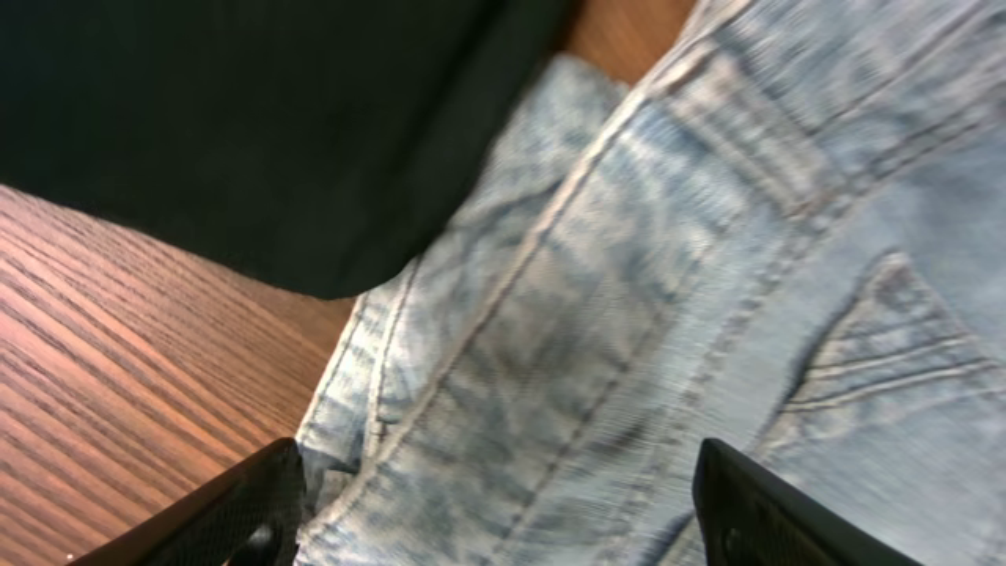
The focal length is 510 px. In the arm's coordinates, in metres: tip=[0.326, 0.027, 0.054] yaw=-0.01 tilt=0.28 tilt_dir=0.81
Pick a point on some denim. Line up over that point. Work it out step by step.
Denim: at (734, 285)
Spot straight below the gripper: (463, 348)
Error right in the picture ≈ 0.087 m
Error up in the picture ≈ 0.017 m
Picture right, in the arm's axes = (cos(yaw), sin(yaw)) = (cos(-0.01), sin(-0.01)) = (1.000, -0.010)
Picture up, in the arm's axes = (-sin(yaw), cos(yaw)) = (0.010, 1.000)
Move = error right · picture right + error up · picture up = 0.087 · (1.000, -0.010) + 0.017 · (0.010, 1.000) = (0.087, 0.016) m
Goal = tip + move = (0.326, 0.027) + (0.087, 0.016) = (0.413, 0.043) m
Distance to move = √(0.087² + 0.016²) = 0.088 m
Lined up before the move (within 0.02 m)? 0.088 ≥ 0.02, so no
